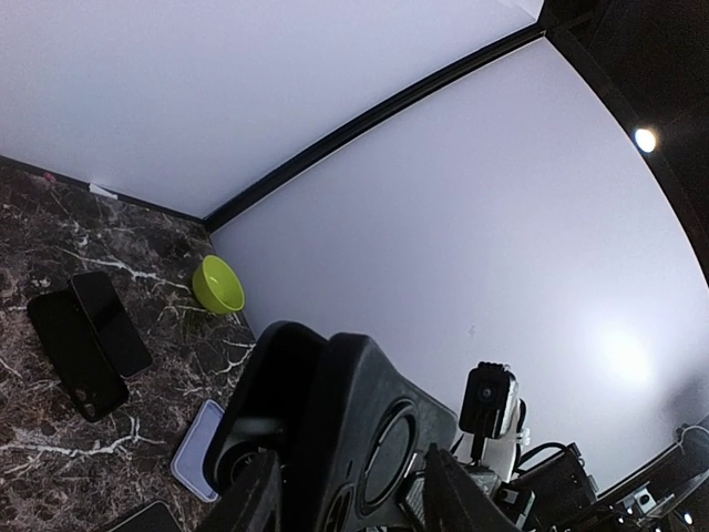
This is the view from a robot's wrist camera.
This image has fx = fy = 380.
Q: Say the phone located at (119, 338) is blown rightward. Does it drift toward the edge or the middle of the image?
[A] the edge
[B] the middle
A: B
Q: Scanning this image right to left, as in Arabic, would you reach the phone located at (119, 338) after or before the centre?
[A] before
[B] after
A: B
